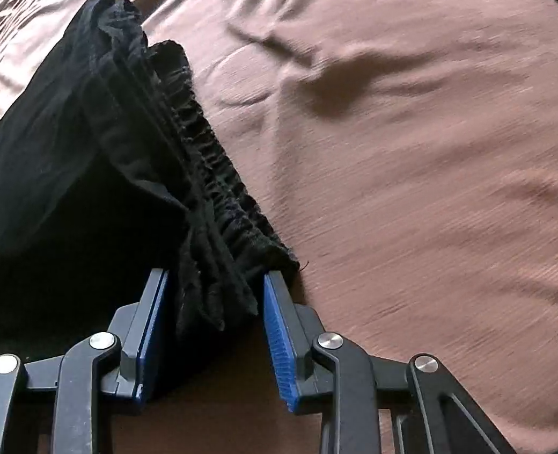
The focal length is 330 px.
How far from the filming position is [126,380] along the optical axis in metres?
0.071

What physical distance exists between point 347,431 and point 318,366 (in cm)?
2.5

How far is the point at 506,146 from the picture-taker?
5.57 inches

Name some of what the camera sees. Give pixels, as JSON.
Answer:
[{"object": "pants", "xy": [47, 166]}]

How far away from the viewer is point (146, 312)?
0.304 feet

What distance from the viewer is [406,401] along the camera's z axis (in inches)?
3.09

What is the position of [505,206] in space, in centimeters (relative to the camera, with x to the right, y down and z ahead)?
(10.8, -0.7, 13.5)

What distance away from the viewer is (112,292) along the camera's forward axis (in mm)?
141

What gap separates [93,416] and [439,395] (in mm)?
80

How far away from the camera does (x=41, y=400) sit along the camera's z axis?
0.063 m

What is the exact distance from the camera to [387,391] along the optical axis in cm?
7.8

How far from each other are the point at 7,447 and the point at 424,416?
0.092 meters

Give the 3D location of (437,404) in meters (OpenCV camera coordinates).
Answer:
(0.040, 0.043, 0.068)

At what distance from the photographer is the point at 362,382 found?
7.4cm
